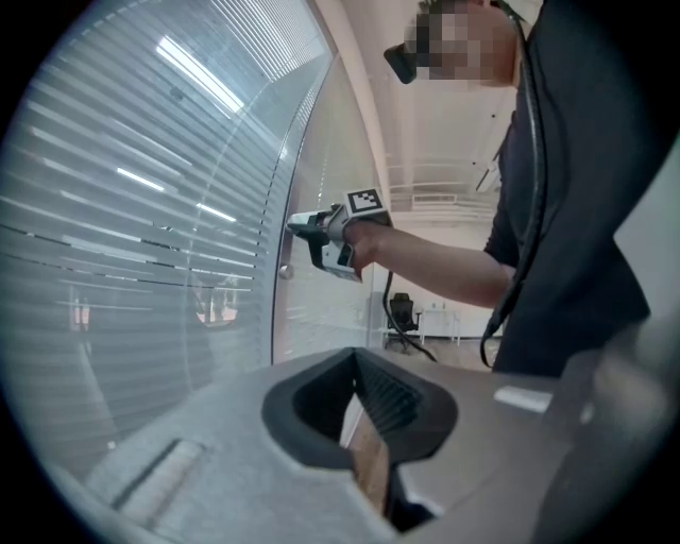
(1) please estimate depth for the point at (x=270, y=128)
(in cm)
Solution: 27.6 cm
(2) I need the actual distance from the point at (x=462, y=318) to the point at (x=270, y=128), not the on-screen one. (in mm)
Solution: 3835 mm
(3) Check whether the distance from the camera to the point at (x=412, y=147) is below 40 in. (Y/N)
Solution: N
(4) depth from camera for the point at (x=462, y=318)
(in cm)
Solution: 278.7 cm
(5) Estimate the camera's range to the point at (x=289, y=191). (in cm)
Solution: 36.7 cm
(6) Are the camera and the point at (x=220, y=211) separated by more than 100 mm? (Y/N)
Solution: Y
